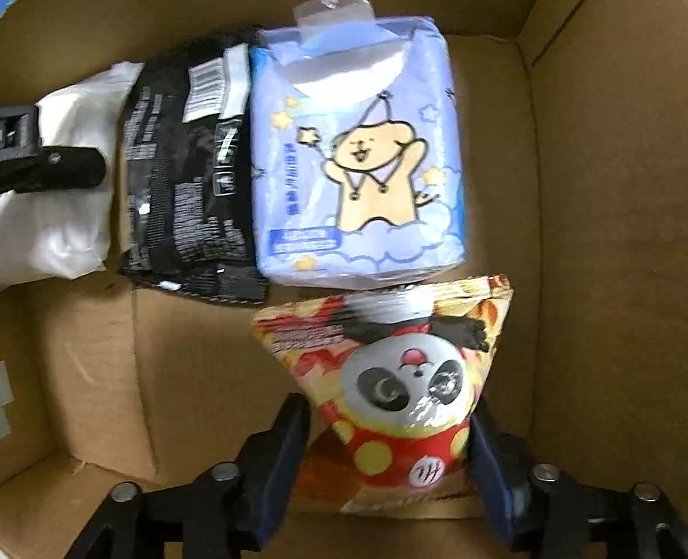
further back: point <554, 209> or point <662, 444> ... Point <554, 209>.
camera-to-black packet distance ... 0.137 metres.
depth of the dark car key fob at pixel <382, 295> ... No dark car key fob in view.
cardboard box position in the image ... <590, 218>
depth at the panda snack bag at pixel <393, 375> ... 0.097 metres.
